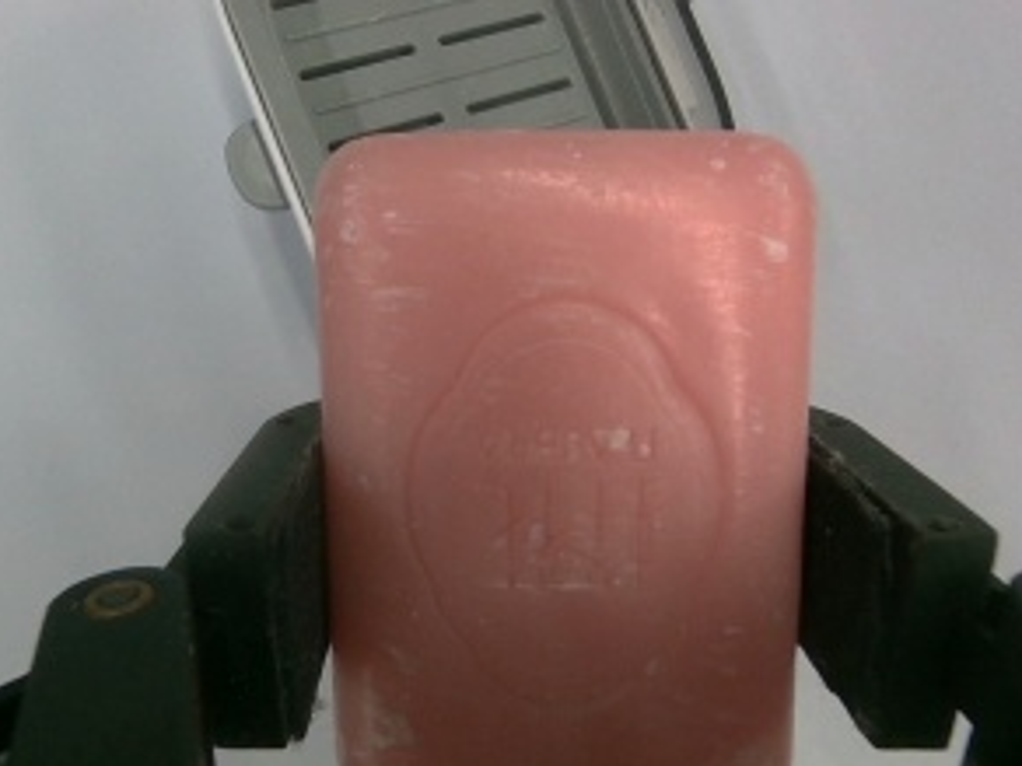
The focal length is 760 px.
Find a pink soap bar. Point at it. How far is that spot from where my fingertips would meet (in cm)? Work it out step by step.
Where the fingertips would meet: at (552, 463), depth: about 11.2 cm
Pink soap bar: at (568, 271), depth: about 7.6 cm
Forward = object depth - fingertip depth = 7.6 - 11.2 = -3.6 cm
Right of the fingertips: about -0.1 cm
Down from the fingertips: about -2.1 cm
Distance = sqrt(forward^2 + right^2 + down^2) = sqrt((-3.6)^2 + (-0.1)^2 + (-2.1)^2) = 4.2 cm
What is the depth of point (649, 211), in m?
0.076
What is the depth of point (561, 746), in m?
0.084
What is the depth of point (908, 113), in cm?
19.6
